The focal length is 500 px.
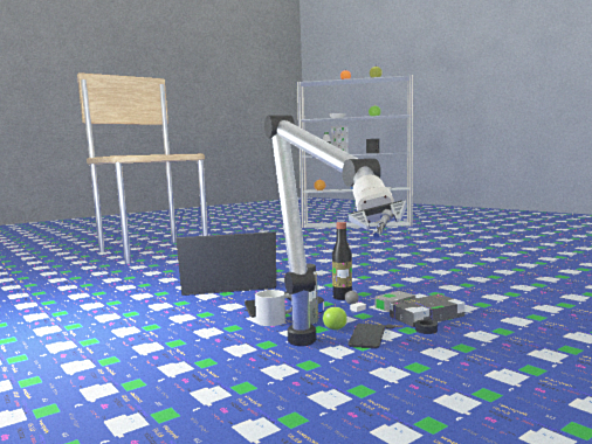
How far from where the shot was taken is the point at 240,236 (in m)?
1.569

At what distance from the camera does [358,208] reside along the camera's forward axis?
0.836m

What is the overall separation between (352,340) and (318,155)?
425mm

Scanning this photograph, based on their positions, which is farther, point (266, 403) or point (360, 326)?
point (360, 326)

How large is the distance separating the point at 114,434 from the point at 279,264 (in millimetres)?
1280

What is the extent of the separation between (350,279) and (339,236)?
0.134 m

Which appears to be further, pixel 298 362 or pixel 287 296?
pixel 287 296

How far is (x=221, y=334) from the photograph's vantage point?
122.2 centimetres

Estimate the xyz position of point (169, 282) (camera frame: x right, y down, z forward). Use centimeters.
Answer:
(-45.7, 21.9, 179.5)

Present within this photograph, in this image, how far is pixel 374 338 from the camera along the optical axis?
1.137 metres

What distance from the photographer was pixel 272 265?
1.620 metres

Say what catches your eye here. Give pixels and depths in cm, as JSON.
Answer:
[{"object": "mug", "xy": [272, 307], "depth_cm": 126.8}, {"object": "laptop", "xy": [227, 263], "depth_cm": 159.1}, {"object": "bottle", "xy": [342, 264], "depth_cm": 147.0}, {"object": "box", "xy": [427, 309], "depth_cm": 124.4}]

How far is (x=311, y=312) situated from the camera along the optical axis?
1255 mm

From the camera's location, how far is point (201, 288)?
1602mm

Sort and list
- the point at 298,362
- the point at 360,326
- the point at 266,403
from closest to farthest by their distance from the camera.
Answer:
the point at 266,403 < the point at 298,362 < the point at 360,326

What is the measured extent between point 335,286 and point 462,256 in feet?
2.654

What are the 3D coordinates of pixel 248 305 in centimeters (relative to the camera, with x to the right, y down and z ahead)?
(-13.6, 24.4, 143.6)

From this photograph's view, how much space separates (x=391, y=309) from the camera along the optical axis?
130.2 centimetres
